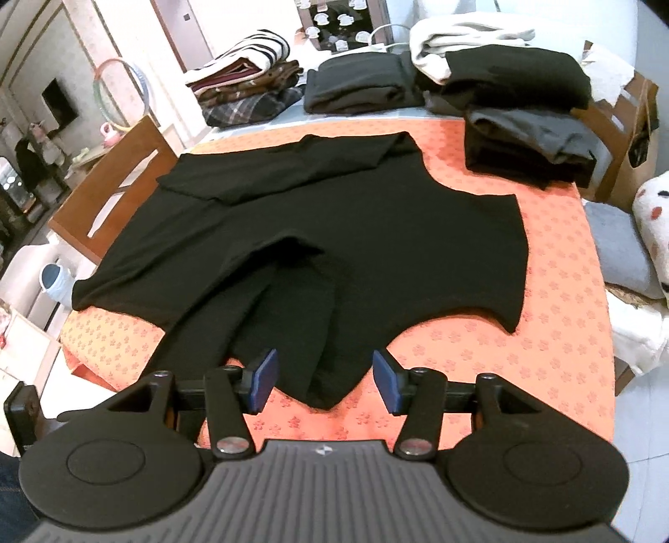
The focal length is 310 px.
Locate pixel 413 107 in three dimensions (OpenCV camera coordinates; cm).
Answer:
(17.8, -34.8, 53.9)

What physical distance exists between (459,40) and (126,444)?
0.62 metres

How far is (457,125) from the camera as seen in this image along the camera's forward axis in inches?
18.58

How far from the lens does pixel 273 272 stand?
14.17 inches

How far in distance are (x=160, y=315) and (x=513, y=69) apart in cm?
54.1

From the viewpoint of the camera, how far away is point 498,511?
1.30 inches

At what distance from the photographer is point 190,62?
249.4 centimetres

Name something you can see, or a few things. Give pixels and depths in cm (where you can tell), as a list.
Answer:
- worktop (556, 334): 23.6 cm
- pale tiled floor (640, 418)
- hoop (119, 92)
- wooden chair (113, 188): 64.9 cm

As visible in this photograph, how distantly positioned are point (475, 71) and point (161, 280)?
506 mm

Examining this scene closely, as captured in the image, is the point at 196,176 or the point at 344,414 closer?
the point at 344,414

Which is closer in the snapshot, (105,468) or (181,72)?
(105,468)

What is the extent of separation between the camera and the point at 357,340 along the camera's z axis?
11.29 inches

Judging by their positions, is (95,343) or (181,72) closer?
(95,343)

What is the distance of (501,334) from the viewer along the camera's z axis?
256mm

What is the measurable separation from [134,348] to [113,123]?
11.285 feet

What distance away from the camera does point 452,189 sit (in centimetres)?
37.0

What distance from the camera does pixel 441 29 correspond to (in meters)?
0.39

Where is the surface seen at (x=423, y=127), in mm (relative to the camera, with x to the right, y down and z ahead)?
(175, -272, 484)
